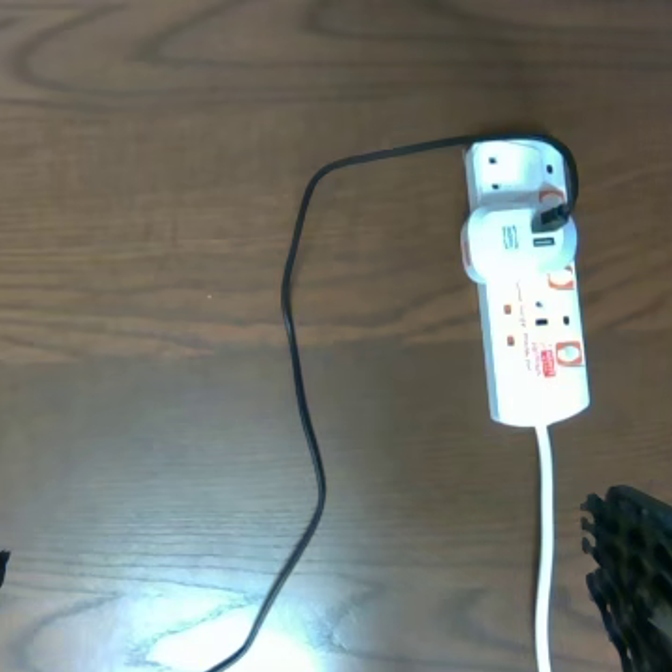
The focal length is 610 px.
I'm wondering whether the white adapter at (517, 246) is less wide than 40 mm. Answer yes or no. No
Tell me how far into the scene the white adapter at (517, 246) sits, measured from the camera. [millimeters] 396 mm
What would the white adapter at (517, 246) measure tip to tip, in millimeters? 202 mm
